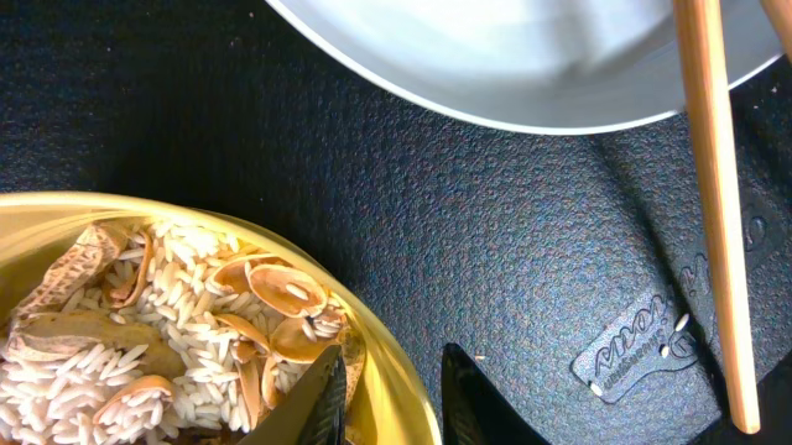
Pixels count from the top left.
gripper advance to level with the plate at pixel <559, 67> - 48 mm
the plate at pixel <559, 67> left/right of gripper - right
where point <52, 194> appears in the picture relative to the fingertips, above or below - above
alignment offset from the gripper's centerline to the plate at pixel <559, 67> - 46 mm to the right; 62 mm up
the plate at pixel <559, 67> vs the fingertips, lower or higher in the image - higher
